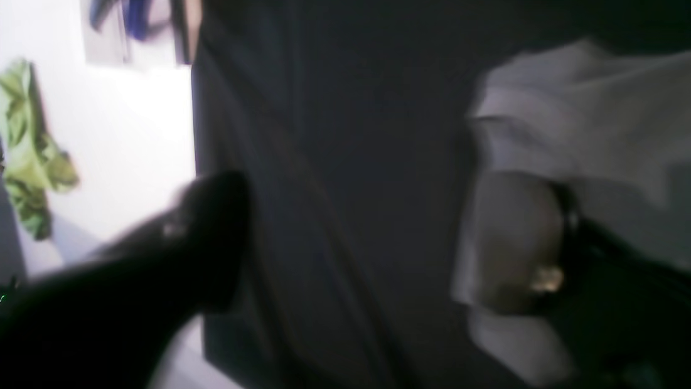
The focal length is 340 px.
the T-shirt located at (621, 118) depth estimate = 0.184 metres
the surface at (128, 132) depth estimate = 0.516 metres
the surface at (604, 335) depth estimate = 0.217 metres
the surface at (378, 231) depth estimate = 0.306 metres
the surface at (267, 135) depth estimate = 0.355 metres
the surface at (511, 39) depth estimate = 0.207 metres
